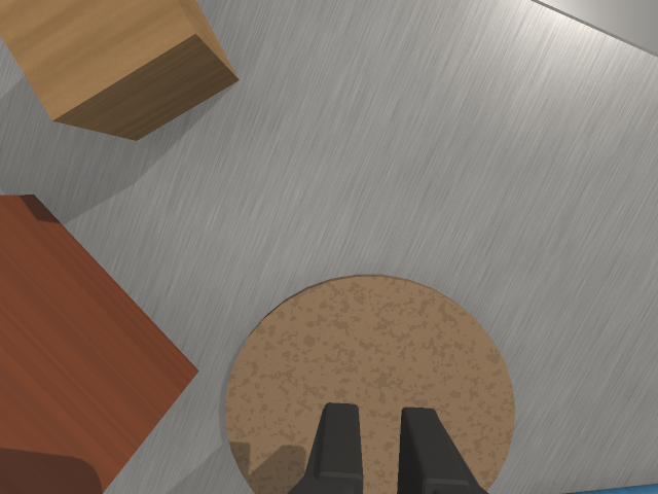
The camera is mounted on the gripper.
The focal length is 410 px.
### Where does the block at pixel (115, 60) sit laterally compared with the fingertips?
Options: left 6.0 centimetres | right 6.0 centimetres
left 6.0 centimetres

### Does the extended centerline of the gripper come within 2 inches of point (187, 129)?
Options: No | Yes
No

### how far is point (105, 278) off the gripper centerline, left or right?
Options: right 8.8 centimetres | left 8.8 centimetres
left 8.8 centimetres

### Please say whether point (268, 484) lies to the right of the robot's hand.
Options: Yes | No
No

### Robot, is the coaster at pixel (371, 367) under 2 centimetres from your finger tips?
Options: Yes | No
No

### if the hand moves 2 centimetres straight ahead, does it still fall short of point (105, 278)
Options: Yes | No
Yes

